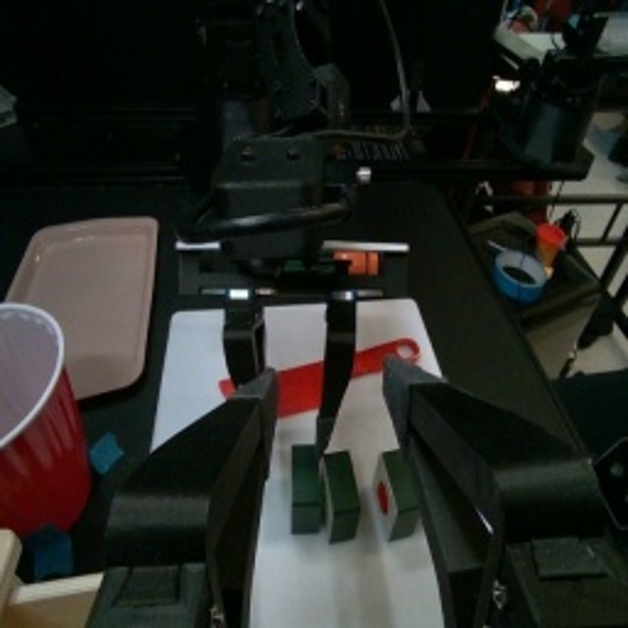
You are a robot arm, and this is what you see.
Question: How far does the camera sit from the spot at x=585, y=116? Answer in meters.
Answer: 0.521 meters

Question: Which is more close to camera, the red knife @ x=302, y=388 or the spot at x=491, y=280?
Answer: The red knife @ x=302, y=388

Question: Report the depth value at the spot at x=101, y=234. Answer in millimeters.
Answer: 408 millimeters

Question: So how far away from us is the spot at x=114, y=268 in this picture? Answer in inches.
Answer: 14.9 inches

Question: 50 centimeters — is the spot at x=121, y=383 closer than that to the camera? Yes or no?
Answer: Yes

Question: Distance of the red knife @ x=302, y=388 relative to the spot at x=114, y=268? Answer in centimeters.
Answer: 22.1 centimeters

